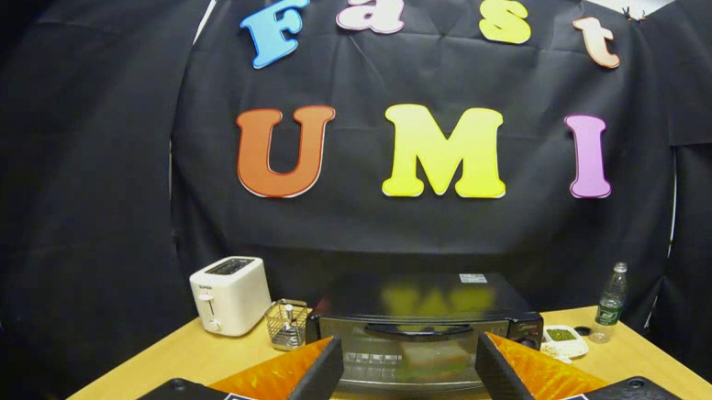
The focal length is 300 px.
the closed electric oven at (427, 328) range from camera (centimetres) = 32.1
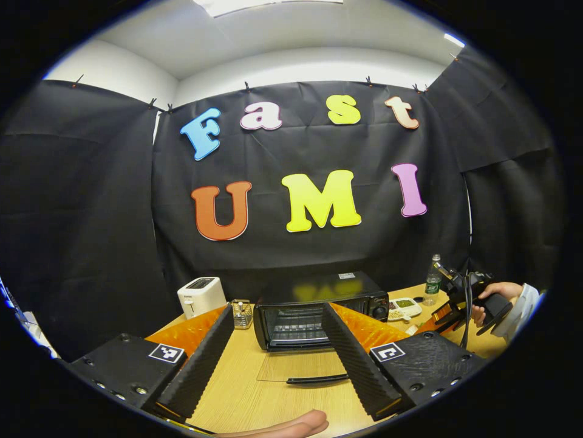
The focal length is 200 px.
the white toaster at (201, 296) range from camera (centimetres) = 54.0
